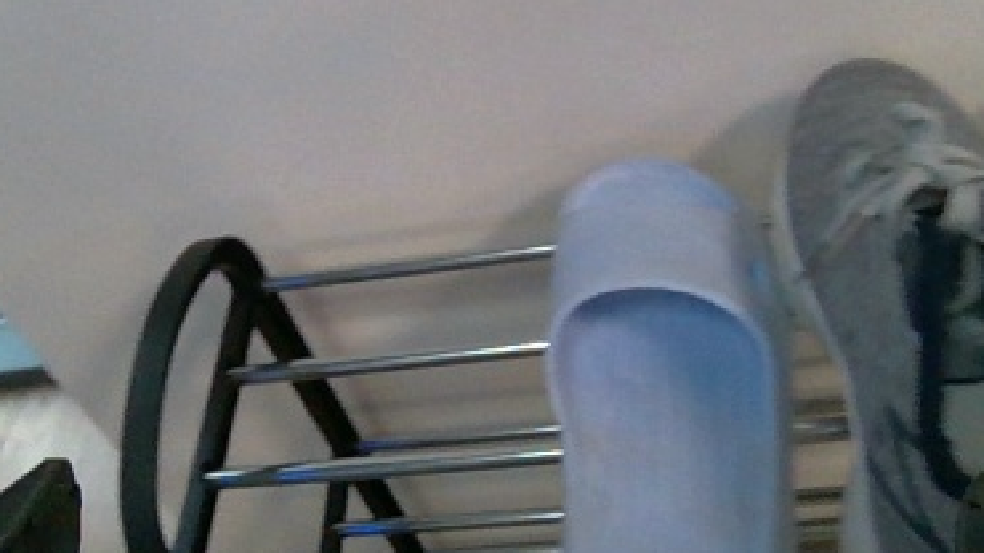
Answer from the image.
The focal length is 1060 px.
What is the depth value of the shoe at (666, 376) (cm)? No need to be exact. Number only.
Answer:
41
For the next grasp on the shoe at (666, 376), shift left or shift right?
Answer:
right
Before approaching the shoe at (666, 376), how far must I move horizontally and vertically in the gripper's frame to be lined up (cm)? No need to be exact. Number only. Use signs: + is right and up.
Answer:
(8, -18)
